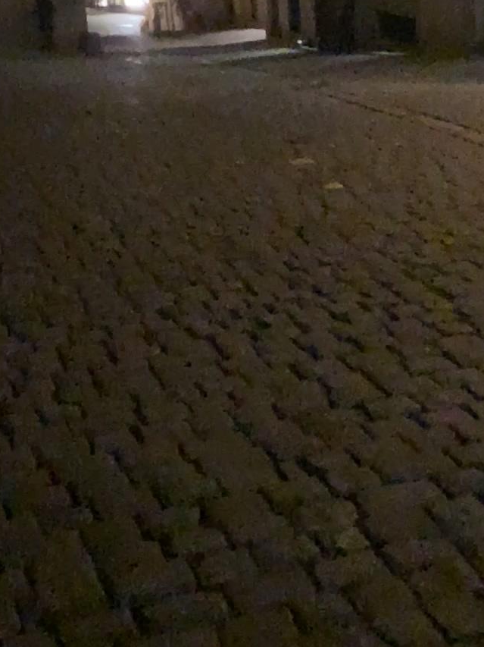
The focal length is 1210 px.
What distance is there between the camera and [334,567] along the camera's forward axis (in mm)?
2580

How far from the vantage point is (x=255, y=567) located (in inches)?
103

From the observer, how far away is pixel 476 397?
3.41m

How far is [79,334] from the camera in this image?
413 centimetres

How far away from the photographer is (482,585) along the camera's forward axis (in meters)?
2.47

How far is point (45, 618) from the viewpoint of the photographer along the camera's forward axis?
8.14 feet

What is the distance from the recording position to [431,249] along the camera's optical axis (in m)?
4.87

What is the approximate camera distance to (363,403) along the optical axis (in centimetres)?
341

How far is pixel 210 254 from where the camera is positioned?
495cm

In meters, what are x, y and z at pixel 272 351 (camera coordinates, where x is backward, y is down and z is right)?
(-3.86, 0.09, 0.10)
